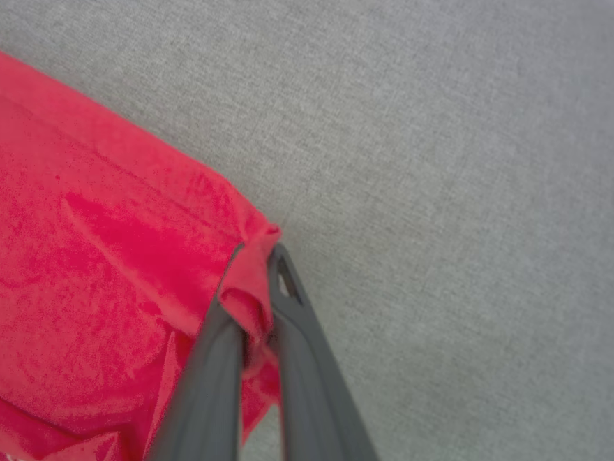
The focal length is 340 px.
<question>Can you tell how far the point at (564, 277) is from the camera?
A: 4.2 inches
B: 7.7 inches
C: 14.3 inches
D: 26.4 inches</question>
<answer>B</answer>
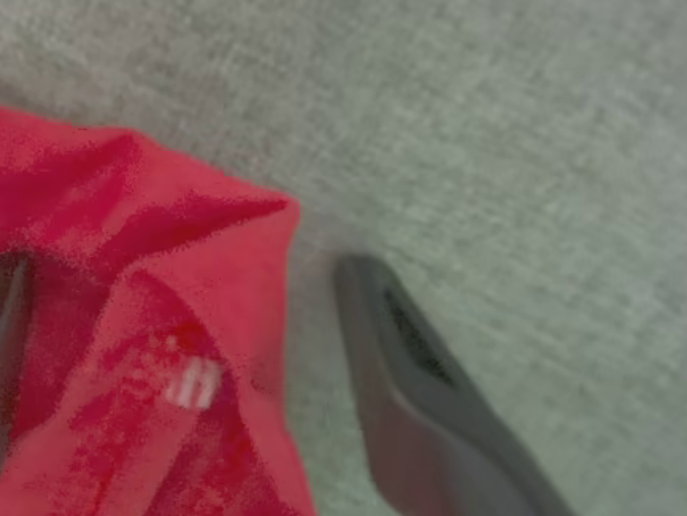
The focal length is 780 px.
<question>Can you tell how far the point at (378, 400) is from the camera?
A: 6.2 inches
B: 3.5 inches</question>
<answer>B</answer>
